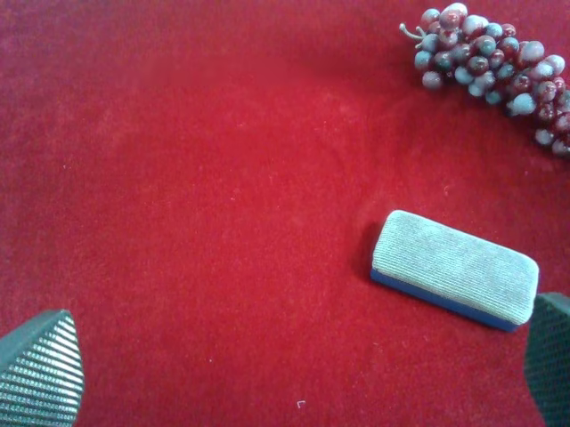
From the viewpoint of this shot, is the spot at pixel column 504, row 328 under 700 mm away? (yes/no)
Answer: Yes
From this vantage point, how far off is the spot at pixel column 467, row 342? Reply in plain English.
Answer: The camera is 385 mm from the spot at pixel column 467, row 342.
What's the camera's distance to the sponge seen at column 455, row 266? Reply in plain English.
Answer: Looks like 388 mm.
